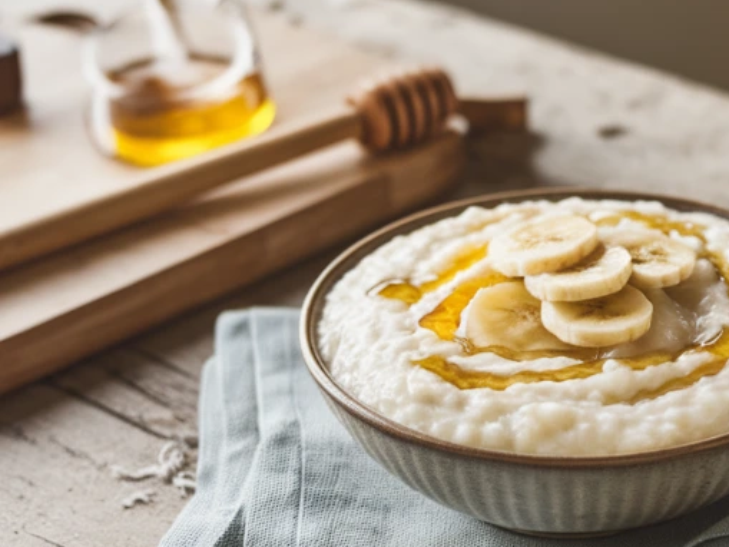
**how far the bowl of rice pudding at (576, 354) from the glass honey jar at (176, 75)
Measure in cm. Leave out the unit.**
31.7

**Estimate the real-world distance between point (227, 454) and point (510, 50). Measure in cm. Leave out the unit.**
36.7

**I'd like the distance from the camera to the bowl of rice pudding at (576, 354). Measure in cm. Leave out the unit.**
62.4

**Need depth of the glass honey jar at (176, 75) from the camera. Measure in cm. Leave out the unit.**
87.8

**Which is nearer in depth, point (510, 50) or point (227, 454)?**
point (227, 454)

